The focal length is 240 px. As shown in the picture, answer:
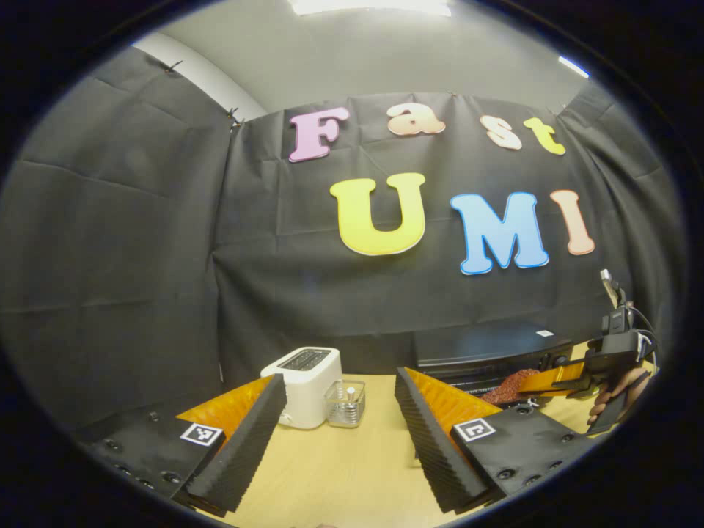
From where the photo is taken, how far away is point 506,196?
0.74 meters

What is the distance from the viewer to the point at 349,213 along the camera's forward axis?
32.51 inches

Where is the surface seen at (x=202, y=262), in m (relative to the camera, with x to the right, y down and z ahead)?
(-0.541, -0.007, 0.729)

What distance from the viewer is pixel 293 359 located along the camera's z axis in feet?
1.69

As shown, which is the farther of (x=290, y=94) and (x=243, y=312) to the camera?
(x=290, y=94)

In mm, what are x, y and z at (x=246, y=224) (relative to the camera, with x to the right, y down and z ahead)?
(-414, -178, 842)

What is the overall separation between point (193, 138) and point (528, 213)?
59.35 inches

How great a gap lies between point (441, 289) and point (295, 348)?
1.836 ft

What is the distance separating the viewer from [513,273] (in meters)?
0.69

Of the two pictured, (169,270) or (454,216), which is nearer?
(169,270)

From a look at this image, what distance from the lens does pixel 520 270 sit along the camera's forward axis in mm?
683

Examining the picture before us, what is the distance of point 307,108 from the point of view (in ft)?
3.42

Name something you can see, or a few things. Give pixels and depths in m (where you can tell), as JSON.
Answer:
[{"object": "small clear holder", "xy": [346, 402]}, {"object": "black oven", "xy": [488, 352]}, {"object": "white toaster", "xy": [306, 376], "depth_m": 0.417}, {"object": "wooden table", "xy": [341, 477]}]

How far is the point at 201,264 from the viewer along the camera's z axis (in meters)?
0.72

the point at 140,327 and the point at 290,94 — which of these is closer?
the point at 140,327

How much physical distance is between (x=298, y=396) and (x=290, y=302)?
437 millimetres

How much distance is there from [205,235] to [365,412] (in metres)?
0.86

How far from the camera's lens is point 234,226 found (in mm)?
839
